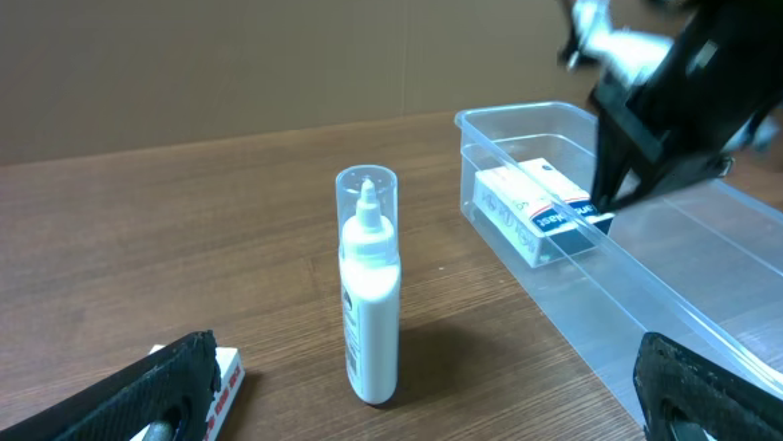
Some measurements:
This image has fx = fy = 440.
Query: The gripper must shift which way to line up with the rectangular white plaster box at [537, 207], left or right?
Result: Right, I think.
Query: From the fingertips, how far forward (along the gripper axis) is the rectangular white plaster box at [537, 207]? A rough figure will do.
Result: Approx. 19 cm.
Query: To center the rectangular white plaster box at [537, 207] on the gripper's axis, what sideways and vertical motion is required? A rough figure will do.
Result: It's 7 cm right and 6 cm down.
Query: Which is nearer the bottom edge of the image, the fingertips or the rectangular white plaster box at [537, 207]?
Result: The fingertips are nearer the bottom of the image than the rectangular white plaster box at [537, 207].
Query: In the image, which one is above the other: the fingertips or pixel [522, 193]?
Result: Pixel [522, 193] appears above the fingertips in the image.
